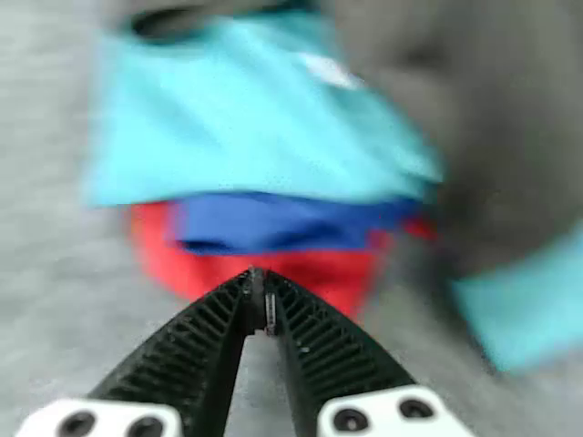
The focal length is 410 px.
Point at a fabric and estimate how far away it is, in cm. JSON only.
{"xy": [228, 223], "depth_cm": 15.2}
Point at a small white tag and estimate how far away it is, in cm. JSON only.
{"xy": [326, 68], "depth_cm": 17.8}
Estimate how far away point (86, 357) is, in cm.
14.5
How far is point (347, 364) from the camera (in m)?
0.087
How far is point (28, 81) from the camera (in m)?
0.179
